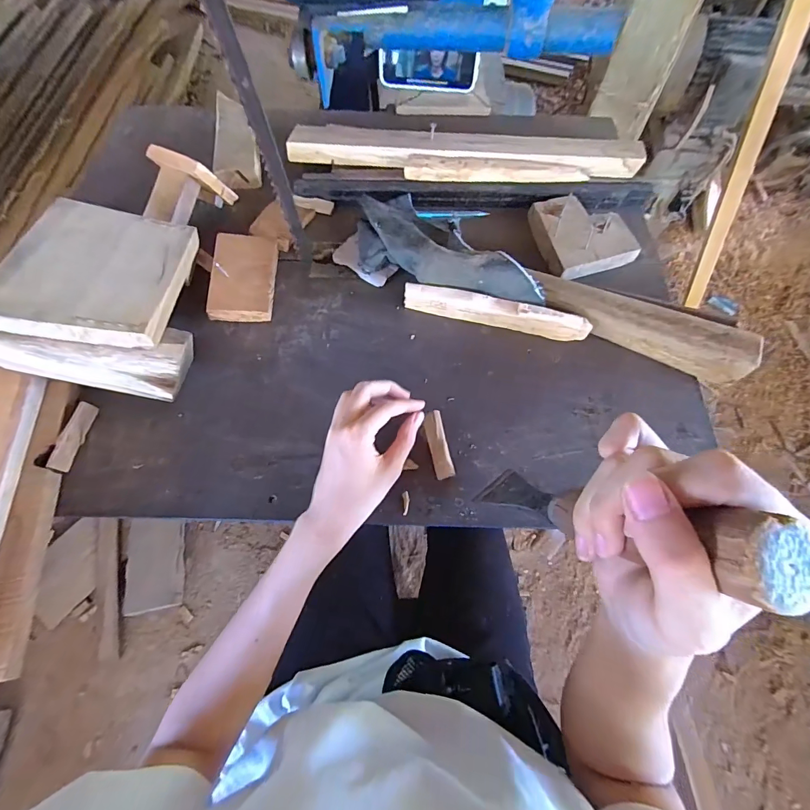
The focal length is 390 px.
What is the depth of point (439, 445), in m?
0.390
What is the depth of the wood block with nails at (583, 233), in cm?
50.7
